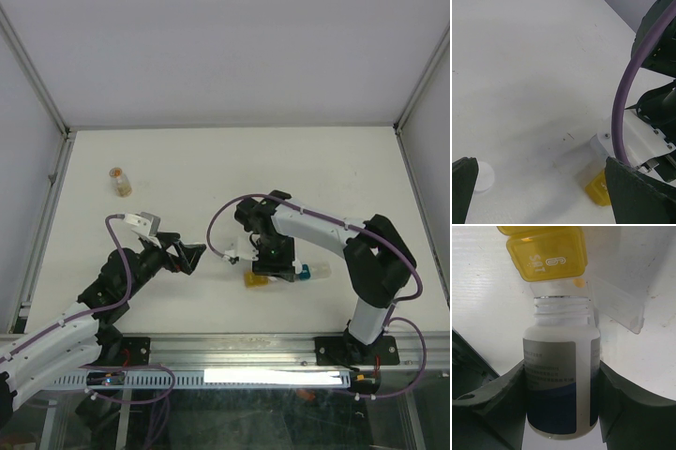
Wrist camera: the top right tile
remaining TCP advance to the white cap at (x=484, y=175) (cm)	6
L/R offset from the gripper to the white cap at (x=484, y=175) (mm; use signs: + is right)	-71
